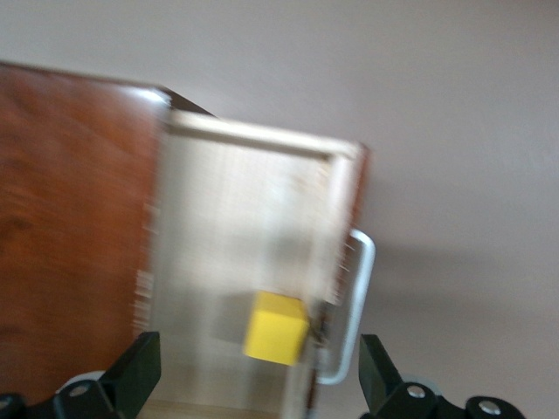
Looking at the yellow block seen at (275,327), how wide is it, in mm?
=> 55 mm
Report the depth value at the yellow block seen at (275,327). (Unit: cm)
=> 31.2 cm
